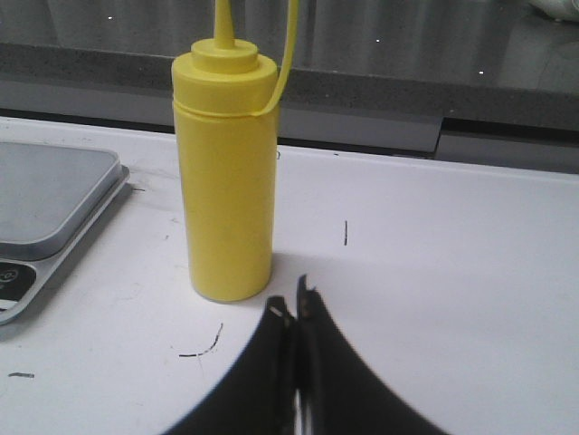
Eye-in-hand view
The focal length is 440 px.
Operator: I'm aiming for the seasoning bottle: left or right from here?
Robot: Left
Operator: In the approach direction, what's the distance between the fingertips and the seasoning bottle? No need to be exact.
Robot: Roughly 153 mm
